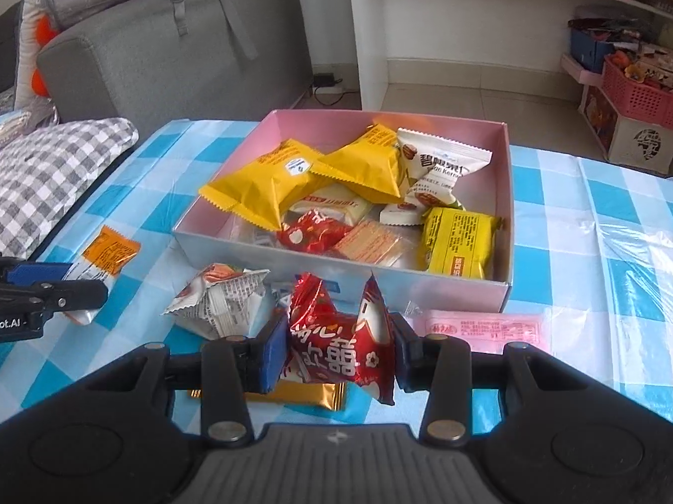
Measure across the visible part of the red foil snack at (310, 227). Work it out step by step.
Physical size ≈ 3.1 cm
Opposite edges: (302, 215), (326, 250)
Apparent size = √((326 − 302)² + (250 − 215)²) = 42 px
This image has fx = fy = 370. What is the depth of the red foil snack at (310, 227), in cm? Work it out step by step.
Depth = focal length × physical size ÷ apparent size = 370 × 3.1 ÷ 42 = 27.3 cm
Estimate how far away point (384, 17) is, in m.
1.075
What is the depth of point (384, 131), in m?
0.324
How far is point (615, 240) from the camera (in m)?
0.261
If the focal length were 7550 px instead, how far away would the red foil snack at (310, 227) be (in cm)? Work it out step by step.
Depth = focal length × physical size ÷ apparent size = 7550 × 3.1 ÷ 42 = 557.3 cm
